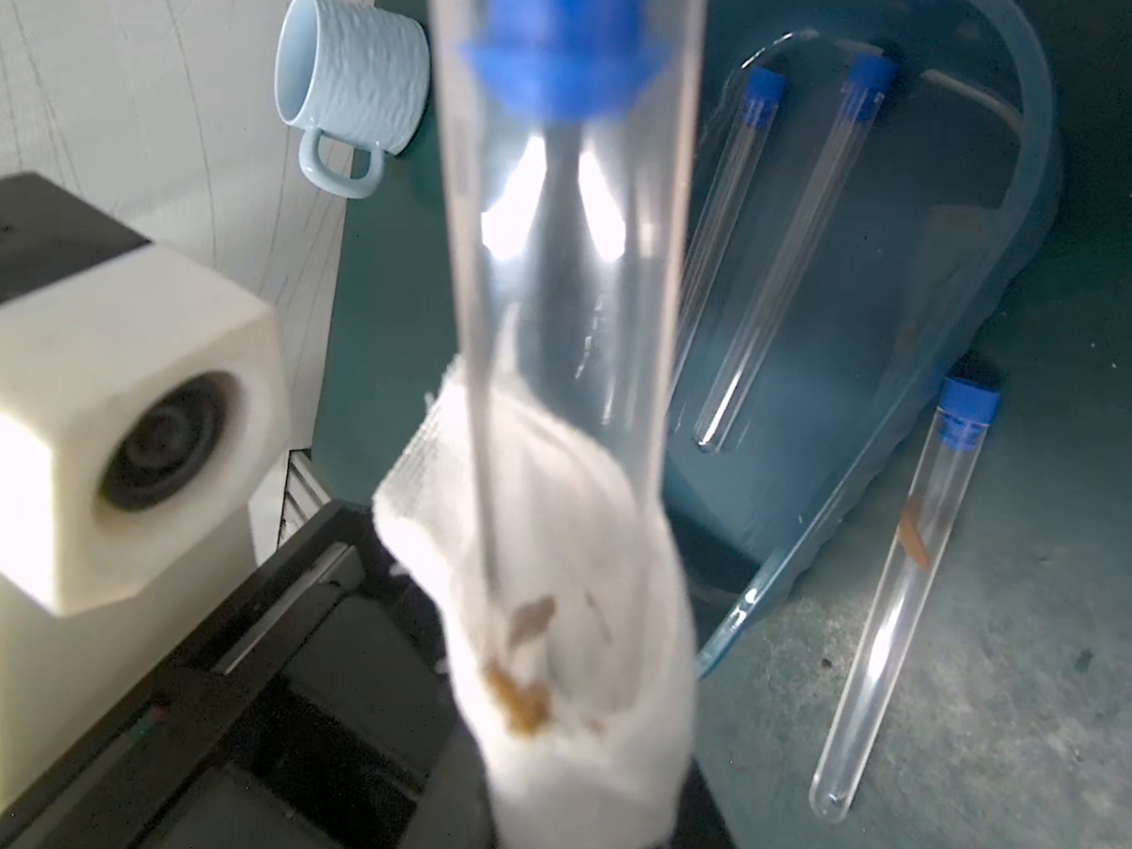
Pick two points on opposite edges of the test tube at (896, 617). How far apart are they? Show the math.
Real span ≈ 15.9 cm
Edges: (829, 820), (973, 385)
Span in the image = √((973 − 829)² + (820 − 385)²) = 458 px
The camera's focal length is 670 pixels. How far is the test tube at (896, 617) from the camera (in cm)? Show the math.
Distance = focal length × real span / span in the image = 670 × 15.9 / 458 = 23.3 cm
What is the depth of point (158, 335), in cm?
7.7
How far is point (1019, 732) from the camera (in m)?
0.205
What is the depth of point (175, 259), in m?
0.086
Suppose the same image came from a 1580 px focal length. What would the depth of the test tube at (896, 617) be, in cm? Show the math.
Distance = focal length × real span / span in the image = 1580 × 15.9 / 458 = 54.9 cm
